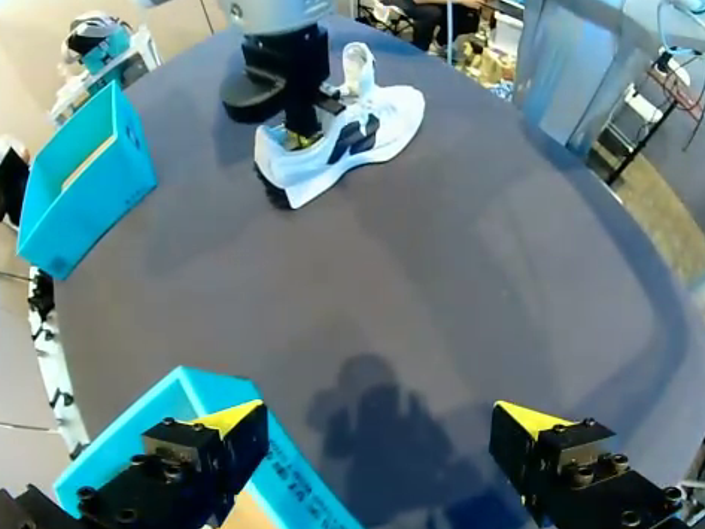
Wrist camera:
Depth to the point at (178, 76), please. Report lengths in millimeters. Roughly is fine. Spell it out. Answer: six hundred ninety-one millimetres
Note to self: check how much farther the point at (628, 242) is from the camera than the point at (506, 371). Report lengths in millimeters. Roughly is fine. Spell it out. Answer: fifty millimetres
the point at (567, 216) further than 870 millimetres from cam Answer: no
If I'm looking through this camera, how far away is the point at (577, 52)? Report lengths in millimeters. Roughly is fine. Spell it out. Answer: four hundred eighty-seven millimetres
